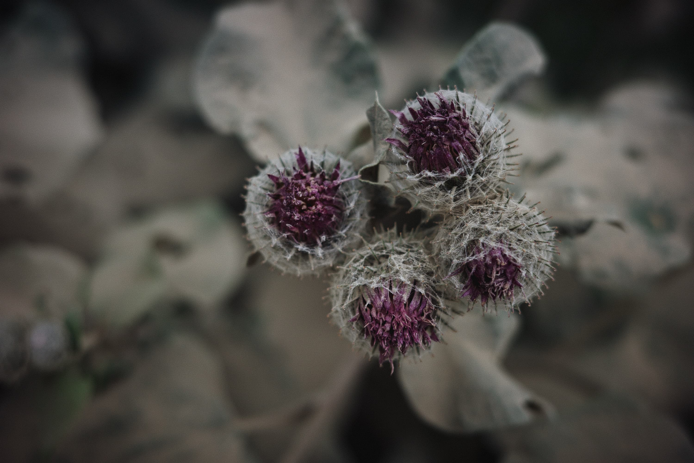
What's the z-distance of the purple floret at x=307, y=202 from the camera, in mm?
92 millimetres

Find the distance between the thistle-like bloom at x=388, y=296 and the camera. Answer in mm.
89 millimetres

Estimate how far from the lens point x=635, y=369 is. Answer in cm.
18.1 centimetres

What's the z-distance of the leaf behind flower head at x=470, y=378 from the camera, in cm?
12.2 centimetres

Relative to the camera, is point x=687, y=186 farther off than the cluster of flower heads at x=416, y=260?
yep

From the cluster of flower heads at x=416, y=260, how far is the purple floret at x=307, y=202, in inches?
0.8 inches

